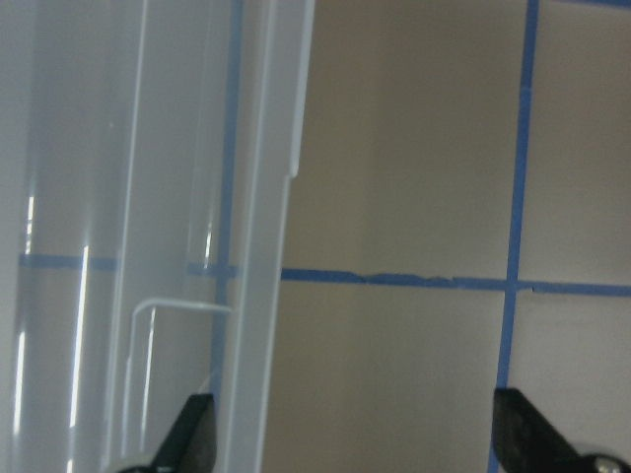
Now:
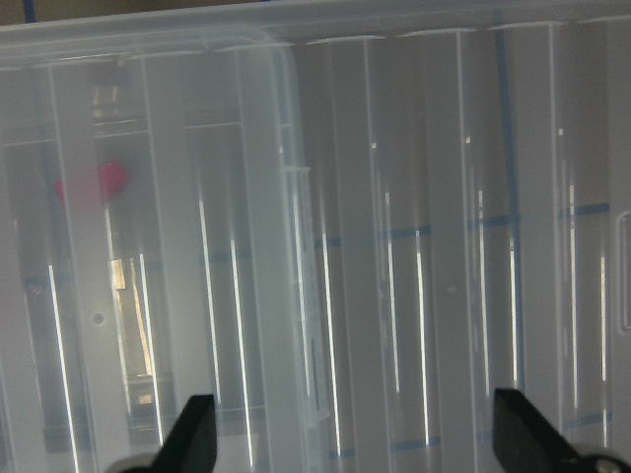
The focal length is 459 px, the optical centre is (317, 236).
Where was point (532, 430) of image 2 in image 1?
on the gripper
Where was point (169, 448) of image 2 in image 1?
on the gripper
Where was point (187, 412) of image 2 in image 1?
on the gripper
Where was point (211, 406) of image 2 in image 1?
on the gripper
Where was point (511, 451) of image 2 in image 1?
on the gripper
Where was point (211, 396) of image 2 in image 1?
on the gripper
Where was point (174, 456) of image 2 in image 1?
on the gripper
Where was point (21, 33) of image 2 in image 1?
out of view
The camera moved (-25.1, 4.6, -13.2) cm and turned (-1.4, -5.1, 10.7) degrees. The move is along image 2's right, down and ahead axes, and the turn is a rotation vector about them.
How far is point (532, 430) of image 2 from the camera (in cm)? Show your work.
Same point in image 1: it moves with the camera, so can't triangulate
Depth by eye ≈ 11.9 cm
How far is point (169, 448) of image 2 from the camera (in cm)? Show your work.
Same point in image 1: it moves with the camera, so can't triangulate
Depth by eye ≈ 11.3 cm
